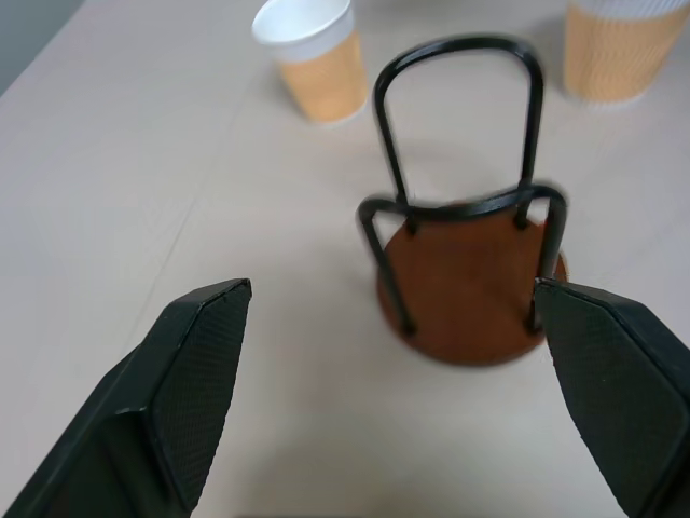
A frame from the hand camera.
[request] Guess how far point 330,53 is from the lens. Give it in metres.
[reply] 0.299
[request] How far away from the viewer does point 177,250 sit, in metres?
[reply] 0.334
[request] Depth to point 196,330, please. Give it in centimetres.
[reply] 7.2
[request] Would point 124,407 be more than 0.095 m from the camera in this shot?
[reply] no
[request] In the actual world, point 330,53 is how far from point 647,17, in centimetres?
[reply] 19.1
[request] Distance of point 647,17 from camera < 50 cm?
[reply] yes
